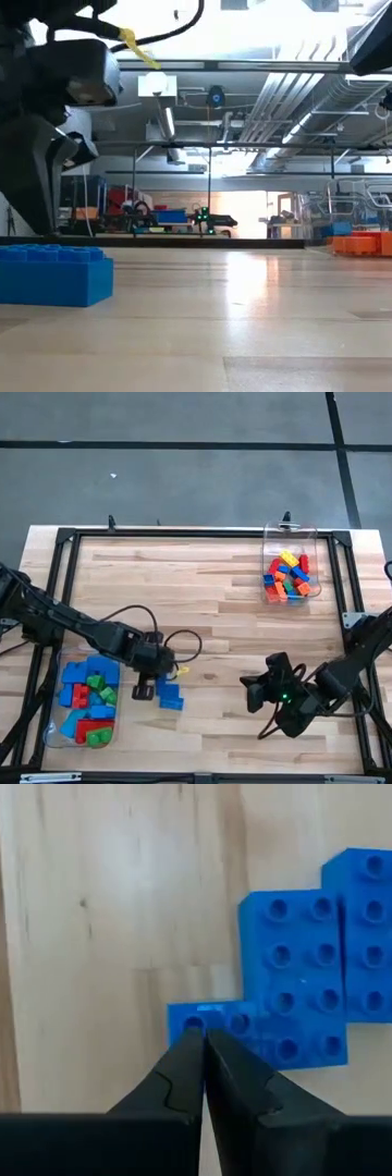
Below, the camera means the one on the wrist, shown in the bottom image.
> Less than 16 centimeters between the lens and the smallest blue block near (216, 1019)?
yes
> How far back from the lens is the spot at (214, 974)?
14.1 centimeters
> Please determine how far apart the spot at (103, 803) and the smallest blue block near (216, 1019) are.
9.5 centimeters
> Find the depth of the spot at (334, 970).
12.6 centimeters
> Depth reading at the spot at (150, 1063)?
13.6 centimeters
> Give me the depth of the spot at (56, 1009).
13.1 centimeters
